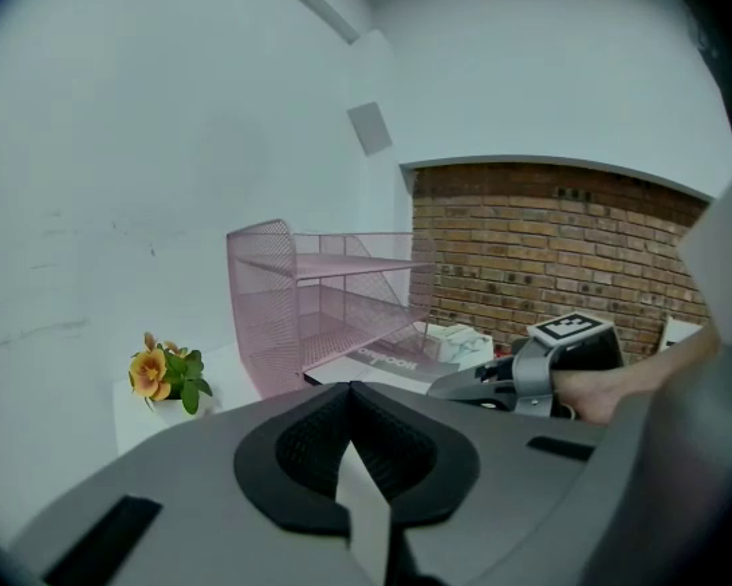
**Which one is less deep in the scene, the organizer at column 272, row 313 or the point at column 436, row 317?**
The organizer at column 272, row 313

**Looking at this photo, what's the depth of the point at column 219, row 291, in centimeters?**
42.2 cm

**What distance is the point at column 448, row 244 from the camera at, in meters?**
0.956 m

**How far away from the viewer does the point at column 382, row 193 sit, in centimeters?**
86.1 cm

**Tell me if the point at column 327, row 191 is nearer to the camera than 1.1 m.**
Yes

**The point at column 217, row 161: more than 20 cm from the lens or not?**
Yes

